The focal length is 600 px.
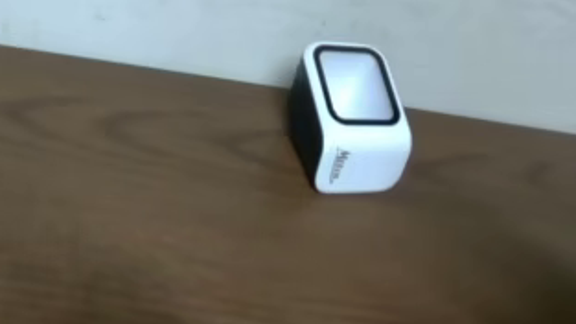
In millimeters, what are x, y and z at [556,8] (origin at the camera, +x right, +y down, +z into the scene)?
(264, -151, 632)

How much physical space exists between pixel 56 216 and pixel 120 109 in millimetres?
143

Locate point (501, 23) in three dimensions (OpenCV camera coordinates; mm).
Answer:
(212, -138, 635)

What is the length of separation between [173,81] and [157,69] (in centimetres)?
2.5

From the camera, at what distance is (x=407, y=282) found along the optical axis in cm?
48.6

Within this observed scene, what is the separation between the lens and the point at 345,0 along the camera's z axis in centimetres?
59.2

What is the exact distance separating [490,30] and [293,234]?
313 millimetres

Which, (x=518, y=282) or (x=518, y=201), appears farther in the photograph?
(x=518, y=201)

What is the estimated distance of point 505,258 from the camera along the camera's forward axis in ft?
1.778

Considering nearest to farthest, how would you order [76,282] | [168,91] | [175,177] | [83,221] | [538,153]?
1. [76,282]
2. [83,221]
3. [175,177]
4. [168,91]
5. [538,153]

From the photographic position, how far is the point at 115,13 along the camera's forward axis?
1.847ft

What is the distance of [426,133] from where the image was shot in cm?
65.5

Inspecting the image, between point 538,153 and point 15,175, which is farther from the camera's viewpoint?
point 538,153

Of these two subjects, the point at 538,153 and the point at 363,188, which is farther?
the point at 538,153

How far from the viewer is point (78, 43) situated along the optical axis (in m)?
0.575

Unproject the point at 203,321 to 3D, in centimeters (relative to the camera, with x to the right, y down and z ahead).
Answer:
(-5.9, 11.0, 40.2)

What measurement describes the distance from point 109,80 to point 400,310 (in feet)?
1.108

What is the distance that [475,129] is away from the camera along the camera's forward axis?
2.263 feet

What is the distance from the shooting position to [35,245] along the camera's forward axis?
406 millimetres

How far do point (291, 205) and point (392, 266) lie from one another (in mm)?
97

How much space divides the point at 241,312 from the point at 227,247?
0.192 feet

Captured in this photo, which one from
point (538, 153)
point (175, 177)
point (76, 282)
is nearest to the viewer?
point (76, 282)

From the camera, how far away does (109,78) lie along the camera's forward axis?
569mm
